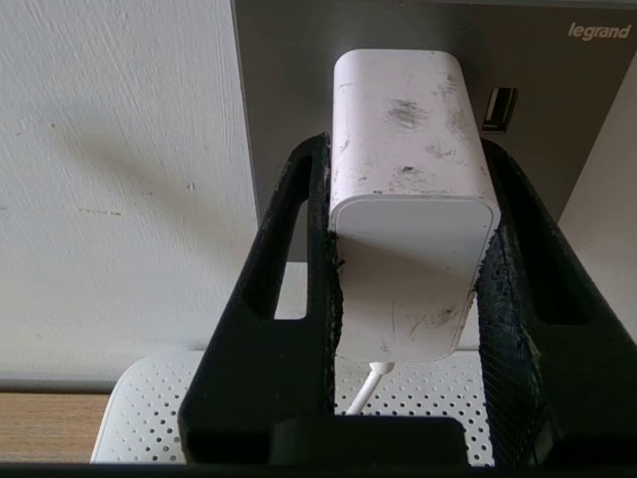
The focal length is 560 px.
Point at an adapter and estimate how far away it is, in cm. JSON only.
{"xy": [410, 136], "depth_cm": 10.3}
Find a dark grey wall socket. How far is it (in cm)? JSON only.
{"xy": [555, 85], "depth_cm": 12.7}
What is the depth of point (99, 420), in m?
0.232
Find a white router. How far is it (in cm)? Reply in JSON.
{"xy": [162, 409], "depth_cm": 20.3}
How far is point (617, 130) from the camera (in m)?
0.147
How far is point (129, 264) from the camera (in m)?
0.188
